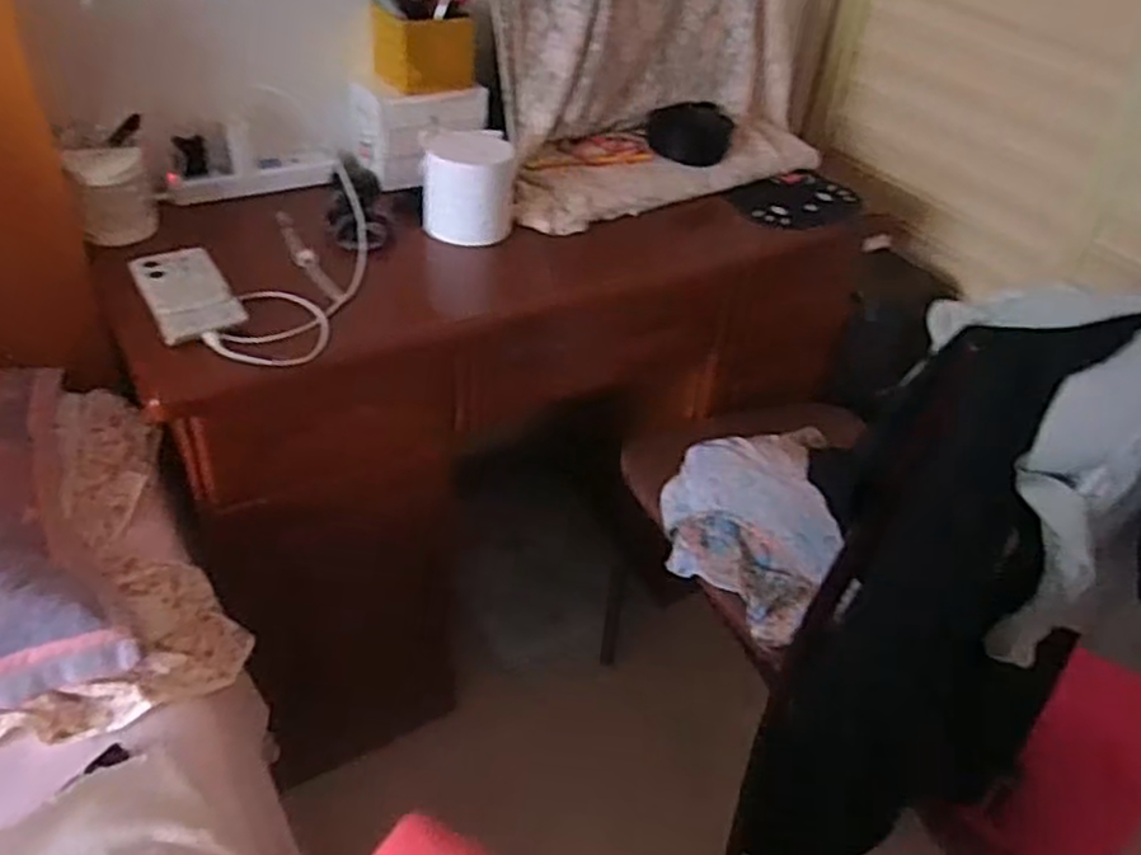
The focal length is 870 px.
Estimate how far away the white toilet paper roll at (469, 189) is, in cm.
106.5
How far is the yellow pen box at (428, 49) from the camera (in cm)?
113.1
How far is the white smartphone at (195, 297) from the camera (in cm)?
89.1
